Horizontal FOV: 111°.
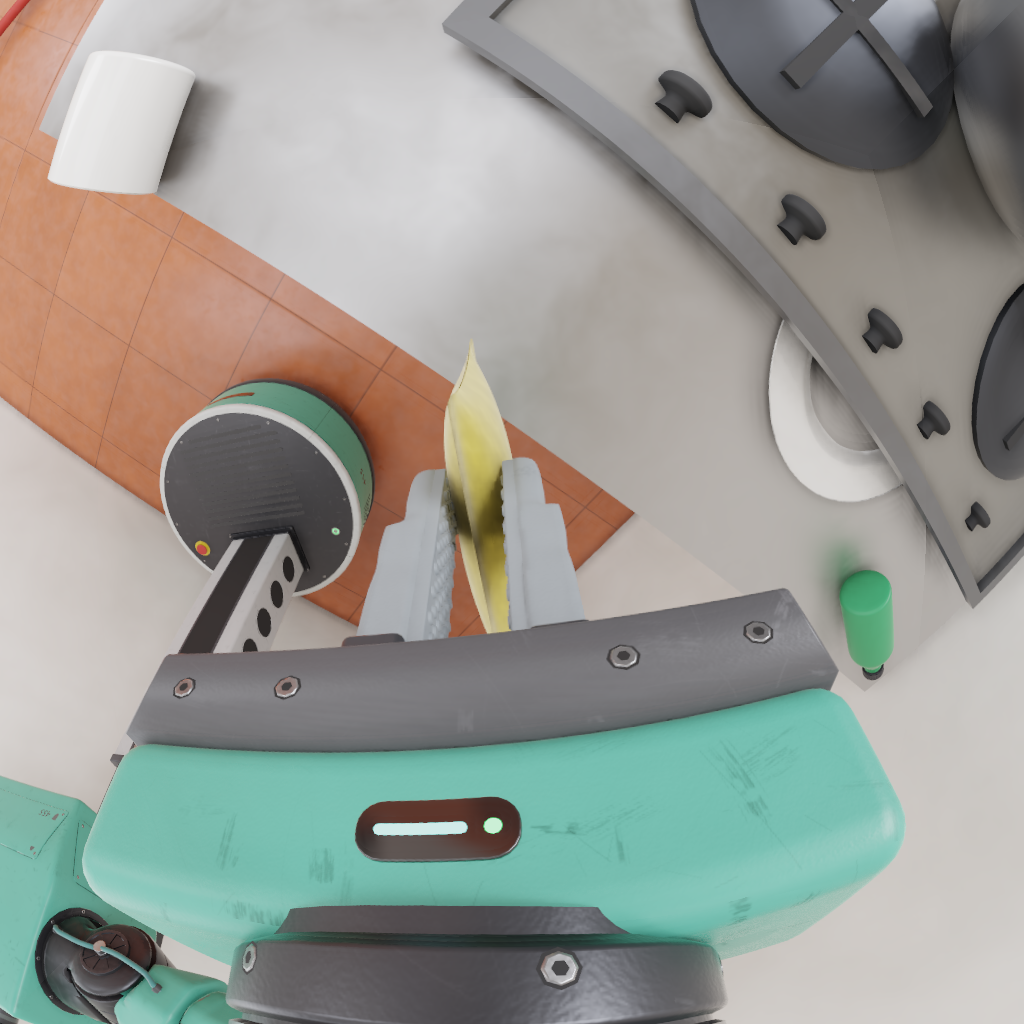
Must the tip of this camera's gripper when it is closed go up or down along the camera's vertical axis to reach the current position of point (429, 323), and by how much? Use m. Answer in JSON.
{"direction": "up", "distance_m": 0.133}

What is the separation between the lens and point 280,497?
1.214 metres

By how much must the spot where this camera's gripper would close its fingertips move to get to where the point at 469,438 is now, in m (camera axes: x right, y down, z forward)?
(-0.001, -0.013, -0.025)

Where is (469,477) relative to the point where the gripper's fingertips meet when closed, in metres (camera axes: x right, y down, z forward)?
(-0.001, -0.003, -0.022)

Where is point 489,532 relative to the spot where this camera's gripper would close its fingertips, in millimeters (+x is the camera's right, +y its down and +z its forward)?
(4, 12, -9)

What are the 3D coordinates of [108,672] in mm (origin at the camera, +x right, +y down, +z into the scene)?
(-1051, 418, 1049)

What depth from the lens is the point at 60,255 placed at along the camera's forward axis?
1.038 meters

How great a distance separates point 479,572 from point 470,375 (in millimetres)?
61

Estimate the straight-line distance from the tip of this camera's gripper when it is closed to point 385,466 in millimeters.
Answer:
1371

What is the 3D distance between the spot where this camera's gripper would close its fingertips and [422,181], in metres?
0.273

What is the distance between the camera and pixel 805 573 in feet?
1.690

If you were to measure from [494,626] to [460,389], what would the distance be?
0.248ft

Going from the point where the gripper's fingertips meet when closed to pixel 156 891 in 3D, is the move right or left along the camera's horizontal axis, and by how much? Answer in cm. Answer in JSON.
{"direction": "left", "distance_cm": 3.4}

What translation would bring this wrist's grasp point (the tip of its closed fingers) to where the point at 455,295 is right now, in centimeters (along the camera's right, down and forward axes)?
(-3.1, -15.1, 19.5)

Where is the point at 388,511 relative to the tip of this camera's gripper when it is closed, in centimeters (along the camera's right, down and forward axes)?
(-36.2, 0.5, 139.9)

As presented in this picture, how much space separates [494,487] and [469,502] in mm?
14

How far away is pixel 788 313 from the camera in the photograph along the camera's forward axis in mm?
322

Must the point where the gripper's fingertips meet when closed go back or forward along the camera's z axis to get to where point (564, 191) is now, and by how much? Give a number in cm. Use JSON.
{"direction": "forward", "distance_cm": 15.6}

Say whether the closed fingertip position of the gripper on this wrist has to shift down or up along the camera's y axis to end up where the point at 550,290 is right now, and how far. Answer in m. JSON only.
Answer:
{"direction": "up", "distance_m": 0.154}

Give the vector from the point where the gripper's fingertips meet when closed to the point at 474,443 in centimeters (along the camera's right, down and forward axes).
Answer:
(0.0, -1.2, -2.3)
